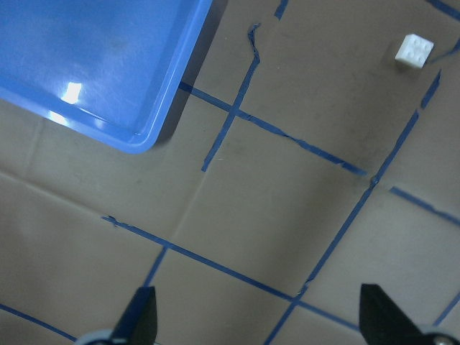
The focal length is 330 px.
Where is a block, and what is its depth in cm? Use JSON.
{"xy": [415, 48], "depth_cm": 43.0}
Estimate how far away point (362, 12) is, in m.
0.44
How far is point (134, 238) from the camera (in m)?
0.54
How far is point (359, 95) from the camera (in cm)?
47.0
